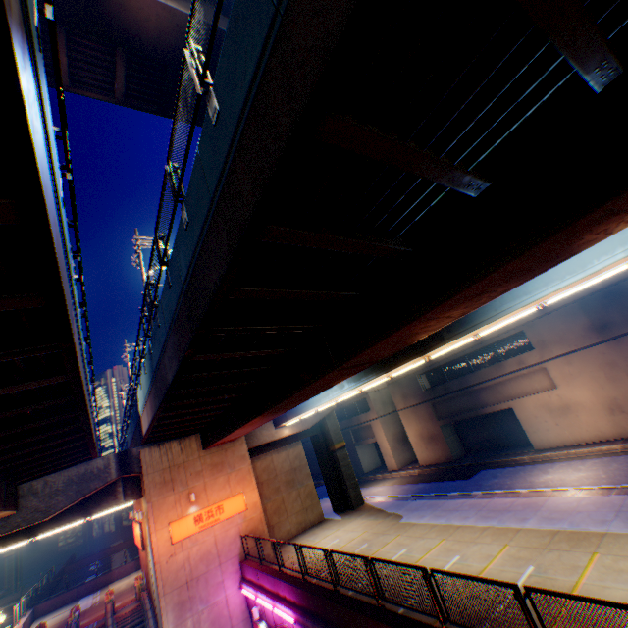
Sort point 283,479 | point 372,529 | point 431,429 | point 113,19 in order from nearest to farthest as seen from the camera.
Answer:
point 113,19
point 372,529
point 283,479
point 431,429

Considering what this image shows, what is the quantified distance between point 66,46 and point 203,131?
1422 cm

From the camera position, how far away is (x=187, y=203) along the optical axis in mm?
6652

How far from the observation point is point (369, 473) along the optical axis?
38.3 meters

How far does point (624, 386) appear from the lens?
64.4ft

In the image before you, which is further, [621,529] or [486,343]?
[486,343]

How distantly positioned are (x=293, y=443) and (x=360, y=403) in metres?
15.3

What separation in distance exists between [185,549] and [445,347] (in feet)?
59.6

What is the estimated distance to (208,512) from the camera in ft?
62.6

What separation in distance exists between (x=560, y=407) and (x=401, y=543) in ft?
51.1

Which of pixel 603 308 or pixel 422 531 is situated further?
pixel 603 308

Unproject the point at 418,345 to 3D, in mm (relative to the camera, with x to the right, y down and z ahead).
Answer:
(4262, 1300, 12805)

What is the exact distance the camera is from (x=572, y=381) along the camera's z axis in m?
21.8

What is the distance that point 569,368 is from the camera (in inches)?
860

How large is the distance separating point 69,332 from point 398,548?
17.1 m

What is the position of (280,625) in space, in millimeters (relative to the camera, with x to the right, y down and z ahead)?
(-1325, 12193, 12289)

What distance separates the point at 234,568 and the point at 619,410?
25711mm

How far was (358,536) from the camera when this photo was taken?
18.7 m

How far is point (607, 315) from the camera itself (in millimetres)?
20016

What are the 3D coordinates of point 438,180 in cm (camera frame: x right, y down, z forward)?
(181, -196, 459)

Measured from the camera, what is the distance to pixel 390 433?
36719 mm

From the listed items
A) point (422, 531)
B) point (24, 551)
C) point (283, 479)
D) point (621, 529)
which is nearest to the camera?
point (621, 529)

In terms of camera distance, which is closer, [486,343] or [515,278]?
[515,278]
